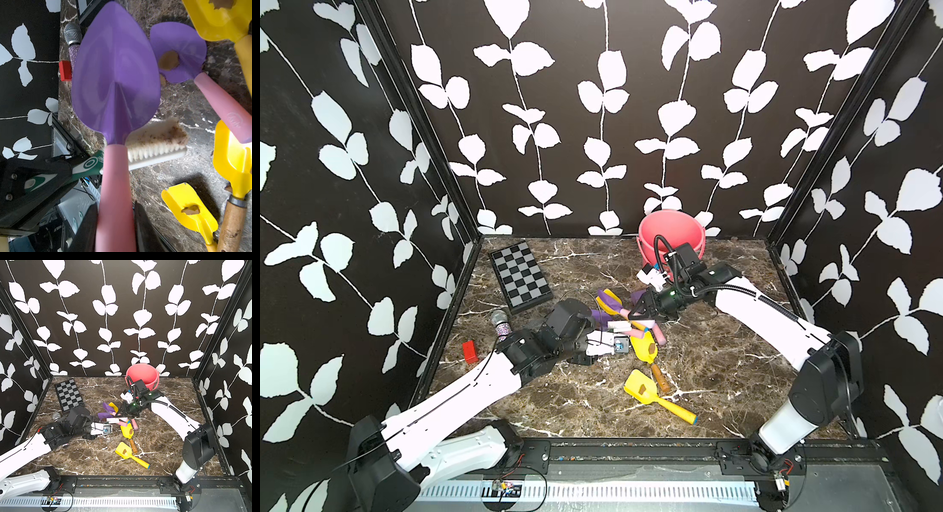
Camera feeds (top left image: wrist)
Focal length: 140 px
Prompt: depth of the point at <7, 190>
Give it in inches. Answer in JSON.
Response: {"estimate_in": 5.3}

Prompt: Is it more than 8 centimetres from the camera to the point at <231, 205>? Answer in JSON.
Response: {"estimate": true}

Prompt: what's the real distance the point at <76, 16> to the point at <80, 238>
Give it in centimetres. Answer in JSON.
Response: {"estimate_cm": 50.8}

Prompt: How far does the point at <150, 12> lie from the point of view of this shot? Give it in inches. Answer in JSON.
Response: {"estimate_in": 10.3}

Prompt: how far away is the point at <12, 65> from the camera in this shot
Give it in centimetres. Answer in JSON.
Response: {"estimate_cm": 47.7}

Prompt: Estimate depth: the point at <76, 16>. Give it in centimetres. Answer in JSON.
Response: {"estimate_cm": 41.0}

